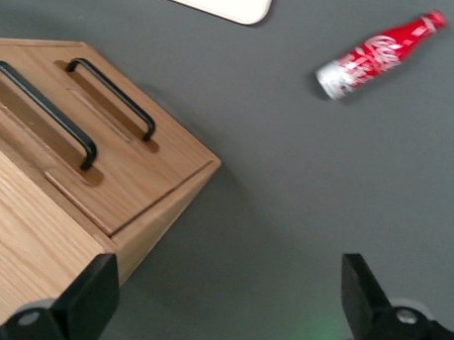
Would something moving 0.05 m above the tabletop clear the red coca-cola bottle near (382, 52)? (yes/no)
yes
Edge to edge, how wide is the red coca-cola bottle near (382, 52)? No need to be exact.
0.05 m
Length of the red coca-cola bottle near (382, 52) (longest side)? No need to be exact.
0.19 m
